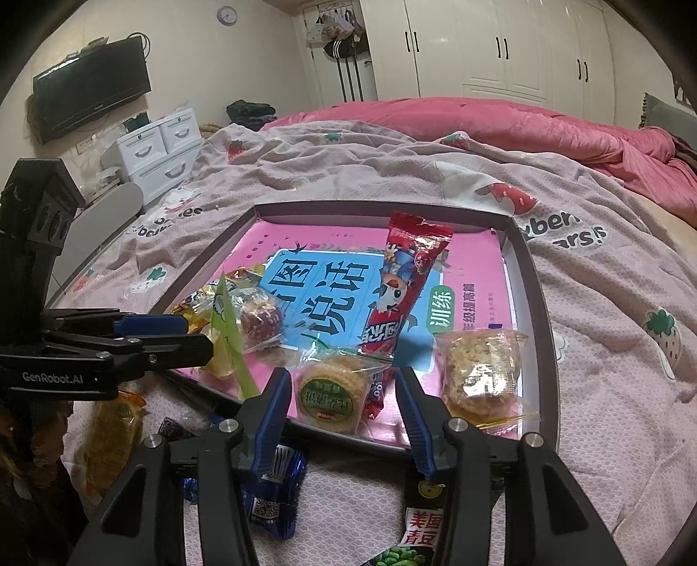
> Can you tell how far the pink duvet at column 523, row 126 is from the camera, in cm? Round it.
Roughly 44 centimeters
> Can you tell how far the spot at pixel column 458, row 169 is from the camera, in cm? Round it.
Roughly 30 centimeters
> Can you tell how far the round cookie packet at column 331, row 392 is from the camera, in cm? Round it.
Roughly 12 centimeters
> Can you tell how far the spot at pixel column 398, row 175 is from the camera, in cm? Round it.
Roughly 36 centimeters
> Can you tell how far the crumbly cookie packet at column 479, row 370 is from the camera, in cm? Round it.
Roughly 12 centimeters
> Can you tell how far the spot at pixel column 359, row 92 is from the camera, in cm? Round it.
Roughly 239 centimeters
